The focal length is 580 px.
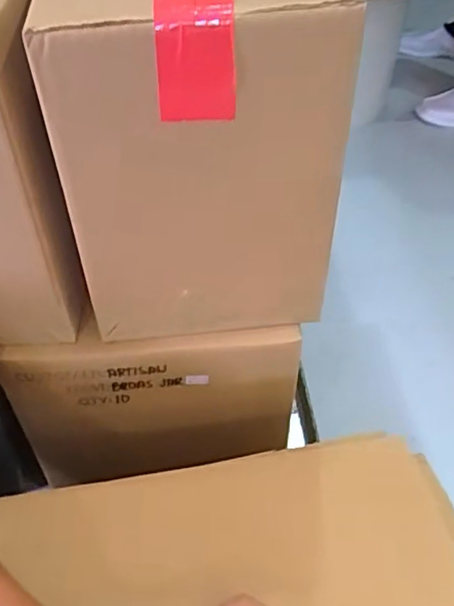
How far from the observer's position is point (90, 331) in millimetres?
519

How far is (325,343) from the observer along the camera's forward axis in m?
1.16

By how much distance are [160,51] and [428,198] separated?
102.8 cm

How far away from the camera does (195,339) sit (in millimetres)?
527

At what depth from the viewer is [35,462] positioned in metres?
0.64

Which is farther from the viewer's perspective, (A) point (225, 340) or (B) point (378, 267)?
(B) point (378, 267)

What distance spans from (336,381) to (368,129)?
2.310 feet

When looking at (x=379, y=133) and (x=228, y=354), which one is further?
(x=379, y=133)

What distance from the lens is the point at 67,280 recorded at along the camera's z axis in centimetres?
46.2

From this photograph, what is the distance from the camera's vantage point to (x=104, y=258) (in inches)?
17.77

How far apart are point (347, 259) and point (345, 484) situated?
0.80m

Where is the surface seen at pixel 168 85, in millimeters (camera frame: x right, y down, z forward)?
(-39, -145, 382)

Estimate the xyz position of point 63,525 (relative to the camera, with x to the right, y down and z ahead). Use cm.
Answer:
(-12.5, 16.9, 44.3)

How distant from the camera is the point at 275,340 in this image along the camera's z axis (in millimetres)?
529

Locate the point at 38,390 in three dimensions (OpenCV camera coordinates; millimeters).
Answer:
(-179, 83, 543)

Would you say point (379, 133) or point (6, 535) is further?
point (379, 133)

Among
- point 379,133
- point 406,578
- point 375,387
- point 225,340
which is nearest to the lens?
point 406,578

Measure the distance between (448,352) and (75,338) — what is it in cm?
81.4

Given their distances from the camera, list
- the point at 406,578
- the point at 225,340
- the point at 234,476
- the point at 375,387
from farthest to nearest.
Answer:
the point at 375,387 > the point at 225,340 > the point at 234,476 > the point at 406,578

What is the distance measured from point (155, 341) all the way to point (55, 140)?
0.706 feet

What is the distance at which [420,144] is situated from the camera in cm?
135.1

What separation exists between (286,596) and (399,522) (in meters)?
0.10

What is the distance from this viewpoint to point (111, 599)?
412 millimetres
